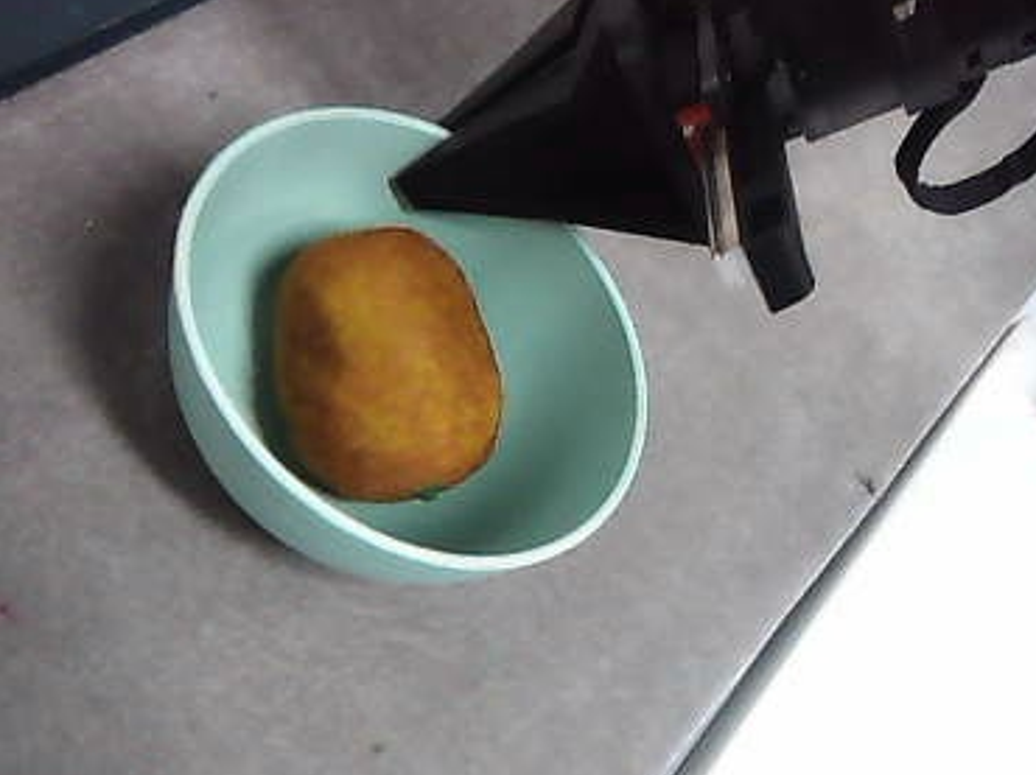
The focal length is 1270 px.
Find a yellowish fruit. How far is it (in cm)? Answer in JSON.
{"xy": [385, 365], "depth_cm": 30.0}
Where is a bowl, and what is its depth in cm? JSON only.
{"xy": [231, 437], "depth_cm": 26.7}
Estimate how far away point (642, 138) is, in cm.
30.1
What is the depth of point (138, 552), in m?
0.31
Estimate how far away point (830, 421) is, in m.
0.44
